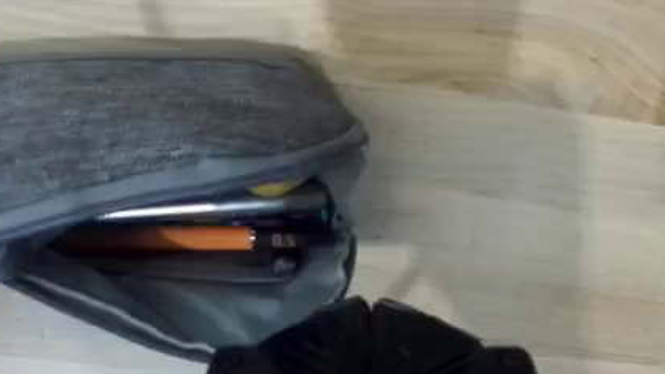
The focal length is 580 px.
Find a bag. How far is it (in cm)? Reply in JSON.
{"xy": [7, 148], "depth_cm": 17.9}
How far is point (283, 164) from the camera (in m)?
0.18
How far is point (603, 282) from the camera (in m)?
0.31
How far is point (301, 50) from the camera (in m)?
0.24
